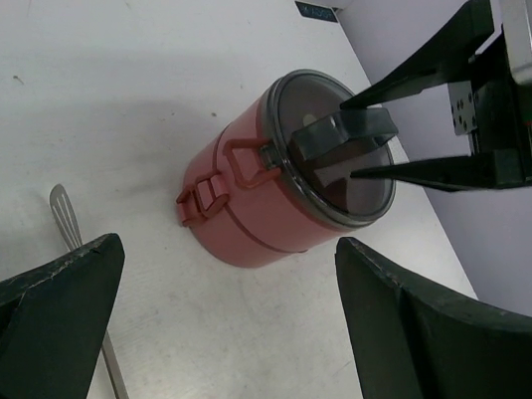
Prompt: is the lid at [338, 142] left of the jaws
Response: No.

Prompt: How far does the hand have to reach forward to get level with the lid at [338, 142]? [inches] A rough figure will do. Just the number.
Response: 5

